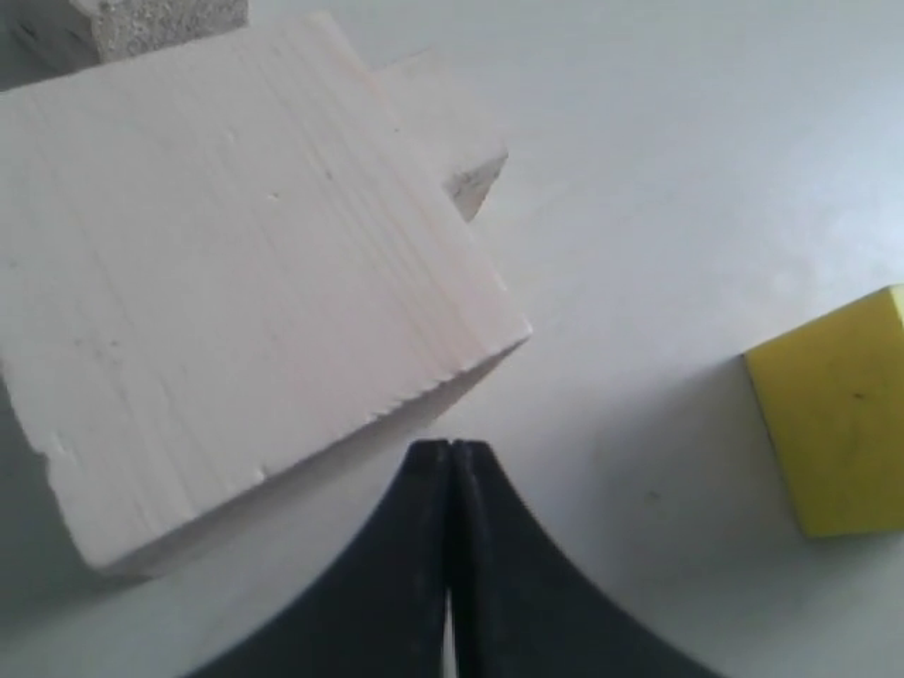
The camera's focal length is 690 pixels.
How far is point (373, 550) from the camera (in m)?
0.081
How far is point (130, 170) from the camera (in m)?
0.118
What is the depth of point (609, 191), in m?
0.242
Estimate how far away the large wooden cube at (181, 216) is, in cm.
12.2
